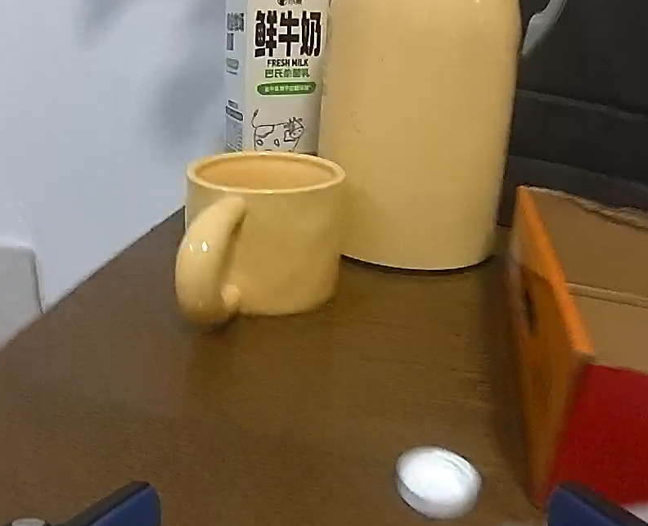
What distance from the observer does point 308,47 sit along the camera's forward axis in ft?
1.625

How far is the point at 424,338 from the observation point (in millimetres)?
346

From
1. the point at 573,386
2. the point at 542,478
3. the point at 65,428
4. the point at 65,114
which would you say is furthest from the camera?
the point at 65,114

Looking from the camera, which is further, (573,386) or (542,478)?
(542,478)

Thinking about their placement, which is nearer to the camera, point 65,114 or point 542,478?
point 542,478

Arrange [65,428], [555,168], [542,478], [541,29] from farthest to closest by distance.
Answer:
[555,168] → [541,29] → [65,428] → [542,478]

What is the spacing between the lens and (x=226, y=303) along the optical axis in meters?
0.336

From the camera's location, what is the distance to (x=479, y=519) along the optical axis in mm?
216

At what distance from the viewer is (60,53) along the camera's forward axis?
0.726m

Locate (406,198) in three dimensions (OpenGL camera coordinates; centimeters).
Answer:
(5.5, 4.4, -41.0)

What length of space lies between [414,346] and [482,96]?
0.180m

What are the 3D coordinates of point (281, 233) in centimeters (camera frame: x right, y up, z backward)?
(-2.3, 1.7, -34.1)

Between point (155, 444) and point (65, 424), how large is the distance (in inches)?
1.88

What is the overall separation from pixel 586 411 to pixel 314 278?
0.655ft

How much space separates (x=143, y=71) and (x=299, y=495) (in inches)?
24.51

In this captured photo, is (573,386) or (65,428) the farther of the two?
(65,428)

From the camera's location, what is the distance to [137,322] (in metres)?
0.346

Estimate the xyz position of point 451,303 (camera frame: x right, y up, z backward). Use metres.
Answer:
(0.082, -0.025, -0.387)

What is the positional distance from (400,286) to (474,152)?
106 mm

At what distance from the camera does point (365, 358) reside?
0.322 m

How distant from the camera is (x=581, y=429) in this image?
197 mm

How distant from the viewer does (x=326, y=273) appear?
1.219ft

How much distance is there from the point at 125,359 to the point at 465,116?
0.861 ft
